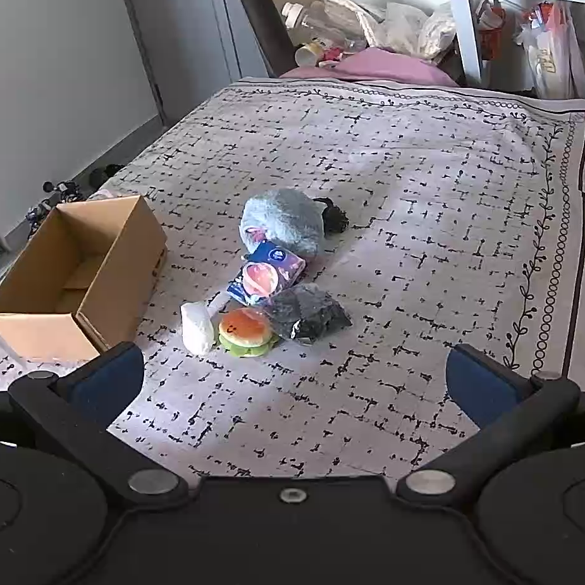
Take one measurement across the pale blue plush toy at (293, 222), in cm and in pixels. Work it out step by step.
True span: about 6.9 cm
Edges: (290, 250), (298, 191)
Apparent span = sqrt((298 - 290)^2 + (250 - 191)^2) = 60 px
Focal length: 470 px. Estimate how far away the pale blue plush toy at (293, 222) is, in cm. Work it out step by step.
Depth = focal length * true span / apparent span = 470 * 6.9 / 60 = 54.0 cm
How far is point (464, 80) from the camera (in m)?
1.05
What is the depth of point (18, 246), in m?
1.53
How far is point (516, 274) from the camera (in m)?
0.47
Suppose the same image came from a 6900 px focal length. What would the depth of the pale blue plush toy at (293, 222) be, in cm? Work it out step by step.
Depth = focal length * true span / apparent span = 6900 * 6.9 / 60 = 793.5 cm
